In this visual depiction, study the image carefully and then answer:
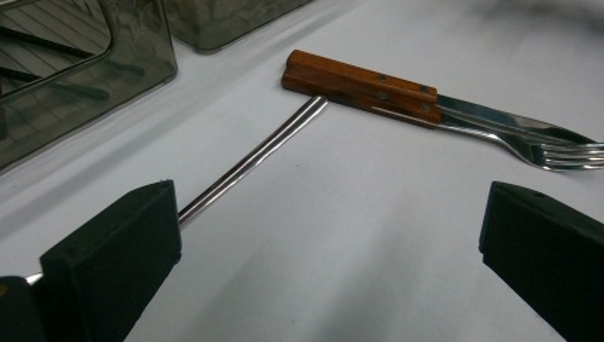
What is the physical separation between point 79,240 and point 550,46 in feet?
1.18

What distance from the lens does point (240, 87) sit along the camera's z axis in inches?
7.39

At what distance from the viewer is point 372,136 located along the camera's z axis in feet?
0.57

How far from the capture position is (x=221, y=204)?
0.450ft

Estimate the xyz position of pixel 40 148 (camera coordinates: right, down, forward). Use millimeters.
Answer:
(-122, -10, 143)

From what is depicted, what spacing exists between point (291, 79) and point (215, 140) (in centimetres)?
6.1

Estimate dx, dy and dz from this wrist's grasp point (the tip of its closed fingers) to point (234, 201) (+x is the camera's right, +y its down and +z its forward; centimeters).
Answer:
(-4.0, 0.7, 2.6)

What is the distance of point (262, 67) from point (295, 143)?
2.73 inches

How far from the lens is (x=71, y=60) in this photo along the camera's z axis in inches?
7.24

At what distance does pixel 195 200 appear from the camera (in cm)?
13.7

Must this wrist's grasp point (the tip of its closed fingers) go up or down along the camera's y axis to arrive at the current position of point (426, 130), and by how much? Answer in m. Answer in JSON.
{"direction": "up", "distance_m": 0.030}

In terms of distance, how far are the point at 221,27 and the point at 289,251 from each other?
15.2cm

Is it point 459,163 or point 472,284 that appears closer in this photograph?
point 472,284

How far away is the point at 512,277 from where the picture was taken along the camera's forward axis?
0.249 feet

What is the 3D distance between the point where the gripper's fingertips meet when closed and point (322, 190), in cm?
3.6

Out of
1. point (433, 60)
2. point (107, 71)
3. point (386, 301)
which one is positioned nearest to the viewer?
point (386, 301)

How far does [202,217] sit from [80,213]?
0.164 ft

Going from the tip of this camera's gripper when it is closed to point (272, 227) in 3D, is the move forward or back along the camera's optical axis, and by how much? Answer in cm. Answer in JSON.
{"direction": "forward", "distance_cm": 2.1}

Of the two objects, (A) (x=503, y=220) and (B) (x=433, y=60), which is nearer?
(A) (x=503, y=220)

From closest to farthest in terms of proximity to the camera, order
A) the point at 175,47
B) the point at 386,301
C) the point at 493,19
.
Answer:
the point at 386,301 < the point at 175,47 < the point at 493,19

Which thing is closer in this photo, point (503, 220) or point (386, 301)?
point (503, 220)

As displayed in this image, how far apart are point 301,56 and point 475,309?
0.538ft

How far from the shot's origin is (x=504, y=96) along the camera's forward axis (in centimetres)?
21.5

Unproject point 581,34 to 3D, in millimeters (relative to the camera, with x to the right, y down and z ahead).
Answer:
(268, -129, 293)

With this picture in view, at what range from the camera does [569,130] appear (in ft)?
0.61

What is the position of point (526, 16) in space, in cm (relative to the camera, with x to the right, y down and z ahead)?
(22.6, -15.4, 30.7)

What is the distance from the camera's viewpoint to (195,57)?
20.1cm
